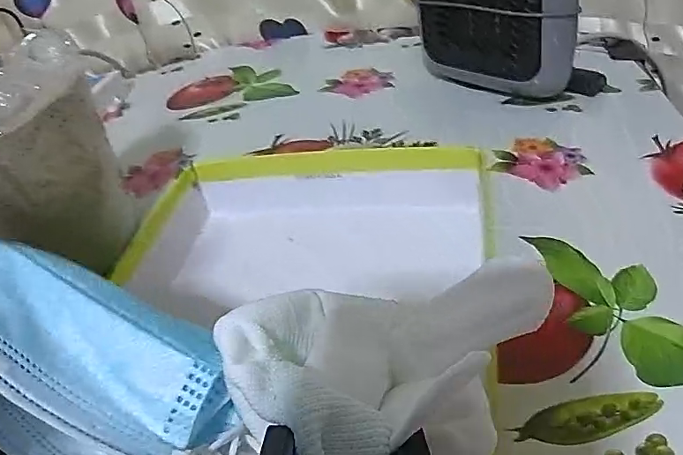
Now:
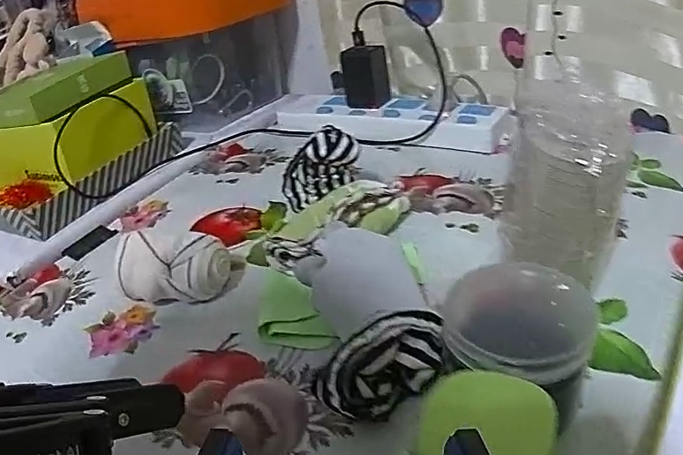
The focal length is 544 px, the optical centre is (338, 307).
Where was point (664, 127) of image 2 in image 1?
[300, 30]
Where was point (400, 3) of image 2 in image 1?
[3, 6]
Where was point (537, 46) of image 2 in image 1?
out of view
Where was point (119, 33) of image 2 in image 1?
out of view
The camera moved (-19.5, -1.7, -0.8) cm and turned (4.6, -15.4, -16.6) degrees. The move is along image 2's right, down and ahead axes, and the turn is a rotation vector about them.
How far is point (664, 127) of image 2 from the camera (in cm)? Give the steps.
Same point in image 1: (300, 30)
Lens distortion: too large to triangulate
Depth by eye ≈ 50.1 cm
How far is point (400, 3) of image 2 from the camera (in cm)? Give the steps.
Same point in image 1: (3, 6)
Lens distortion: too large to triangulate
Depth by eye ≈ 56.3 cm
